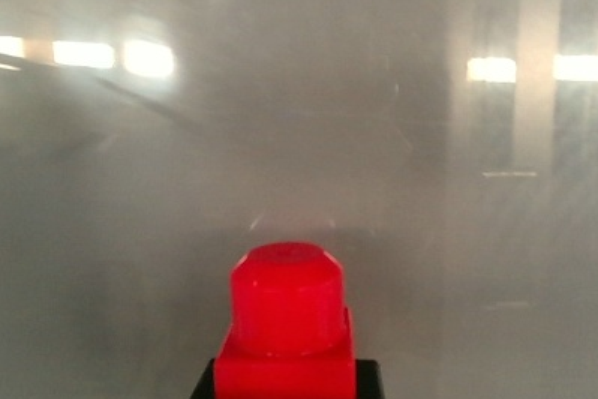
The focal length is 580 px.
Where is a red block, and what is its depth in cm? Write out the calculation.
Location: (285, 377)
Edge pixels: (215, 376), (354, 376)
Size in the image = 354 - 215 = 139 px
True size ≈ 3.0 cm
Depth = focal length · true size / size in the image = 580 · 3.0 / 139 = 12.5 cm
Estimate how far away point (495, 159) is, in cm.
16.3
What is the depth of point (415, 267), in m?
0.168
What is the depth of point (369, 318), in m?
0.171
